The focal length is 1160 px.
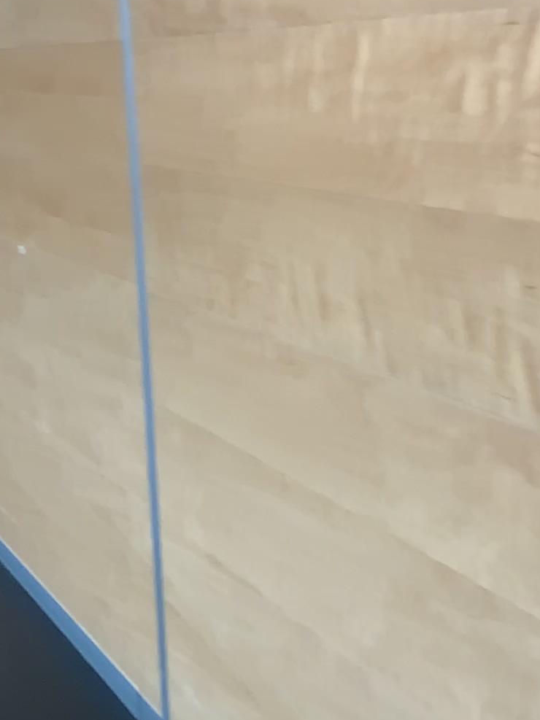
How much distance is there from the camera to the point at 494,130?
137cm

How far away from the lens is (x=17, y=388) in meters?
3.27

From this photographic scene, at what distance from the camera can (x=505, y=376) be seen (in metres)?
1.42

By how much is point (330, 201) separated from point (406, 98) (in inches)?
9.7

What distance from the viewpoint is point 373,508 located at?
174 cm

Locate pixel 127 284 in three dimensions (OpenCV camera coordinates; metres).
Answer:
(-0.30, -0.16, 2.44)

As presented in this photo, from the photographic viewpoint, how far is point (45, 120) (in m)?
2.75

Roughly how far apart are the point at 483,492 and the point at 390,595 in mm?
317

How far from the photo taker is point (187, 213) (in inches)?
84.7

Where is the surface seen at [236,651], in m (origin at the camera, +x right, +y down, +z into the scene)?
(-0.06, 0.56, 2.26)

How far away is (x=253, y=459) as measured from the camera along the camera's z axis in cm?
206

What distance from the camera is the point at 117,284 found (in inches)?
98.8

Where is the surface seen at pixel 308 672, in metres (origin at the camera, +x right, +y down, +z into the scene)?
(0.07, 0.54, 2.01)

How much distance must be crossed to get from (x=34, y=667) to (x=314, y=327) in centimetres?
161

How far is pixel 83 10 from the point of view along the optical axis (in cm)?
245
